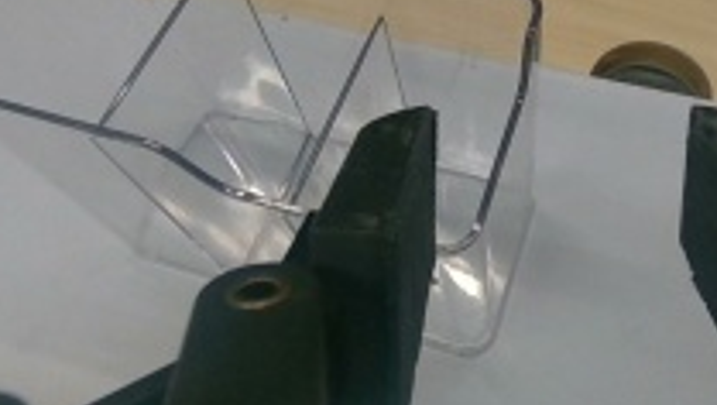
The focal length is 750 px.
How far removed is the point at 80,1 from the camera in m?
0.203

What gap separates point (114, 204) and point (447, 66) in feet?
0.317

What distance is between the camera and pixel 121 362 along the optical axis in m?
0.257

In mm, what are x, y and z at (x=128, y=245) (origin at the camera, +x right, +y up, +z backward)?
(-75, -13, -272)

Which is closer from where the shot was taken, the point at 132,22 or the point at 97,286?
the point at 132,22

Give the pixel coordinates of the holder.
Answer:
(286,114)

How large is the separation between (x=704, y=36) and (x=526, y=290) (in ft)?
0.462

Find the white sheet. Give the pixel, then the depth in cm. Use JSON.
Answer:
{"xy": [595, 396], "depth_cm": 22.2}

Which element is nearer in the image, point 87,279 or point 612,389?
point 612,389

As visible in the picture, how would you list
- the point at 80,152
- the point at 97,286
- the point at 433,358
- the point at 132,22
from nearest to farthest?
the point at 80,152 → the point at 132,22 → the point at 433,358 → the point at 97,286

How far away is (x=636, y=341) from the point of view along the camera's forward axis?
0.226 meters

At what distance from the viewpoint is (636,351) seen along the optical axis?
8.86 inches

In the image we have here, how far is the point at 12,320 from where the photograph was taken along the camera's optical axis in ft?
0.887

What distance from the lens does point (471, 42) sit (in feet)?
0.606

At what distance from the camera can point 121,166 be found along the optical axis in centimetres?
17.9

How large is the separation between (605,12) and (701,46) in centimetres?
4.3

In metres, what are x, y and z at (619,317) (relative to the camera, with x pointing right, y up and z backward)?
(0.082, -0.037, -0.230)

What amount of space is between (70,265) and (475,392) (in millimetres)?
143

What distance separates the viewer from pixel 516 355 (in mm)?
232
